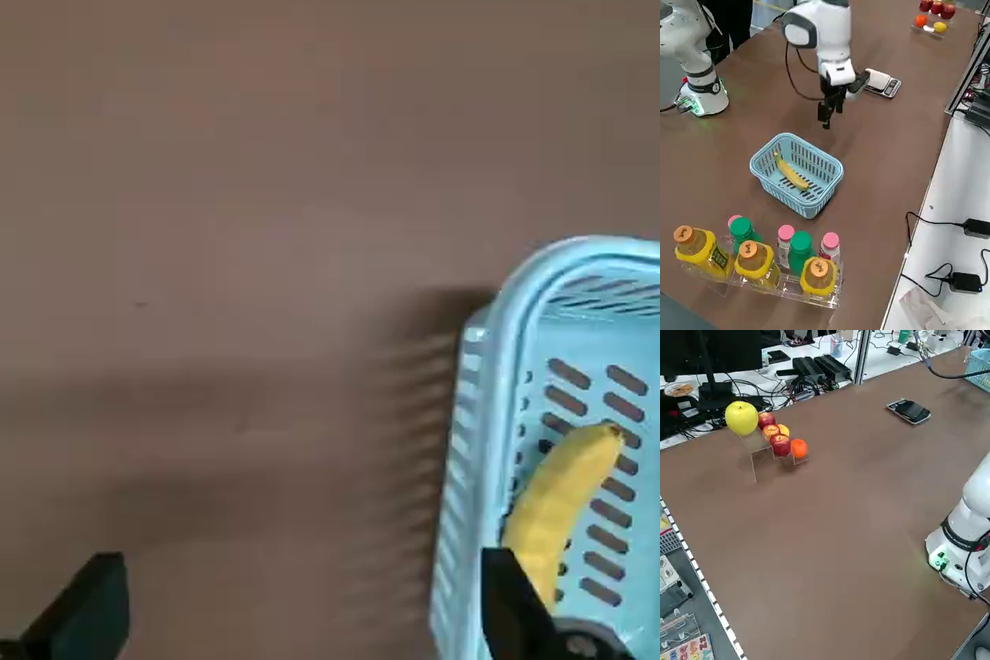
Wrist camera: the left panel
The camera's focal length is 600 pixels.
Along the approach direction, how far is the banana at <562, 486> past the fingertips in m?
0.196 metres

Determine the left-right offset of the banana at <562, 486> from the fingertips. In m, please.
right: 0.139 metres

